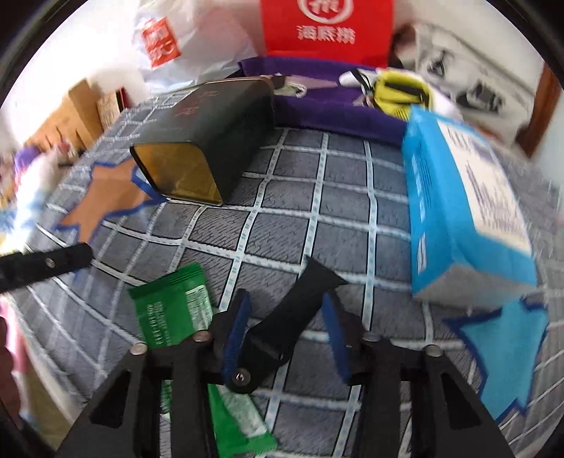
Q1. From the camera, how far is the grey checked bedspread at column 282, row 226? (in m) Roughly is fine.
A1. 0.15

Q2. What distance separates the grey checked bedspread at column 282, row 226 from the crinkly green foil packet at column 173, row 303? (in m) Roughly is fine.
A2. 0.09

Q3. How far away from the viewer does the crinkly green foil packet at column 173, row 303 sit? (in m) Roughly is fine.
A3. 0.12

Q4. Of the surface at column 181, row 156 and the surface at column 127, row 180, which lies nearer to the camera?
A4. surface at column 181, row 156

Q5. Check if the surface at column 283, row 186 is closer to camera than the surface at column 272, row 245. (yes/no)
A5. no

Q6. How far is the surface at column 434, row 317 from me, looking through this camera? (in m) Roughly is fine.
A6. 0.11

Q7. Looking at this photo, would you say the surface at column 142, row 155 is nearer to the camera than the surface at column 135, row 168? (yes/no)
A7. yes

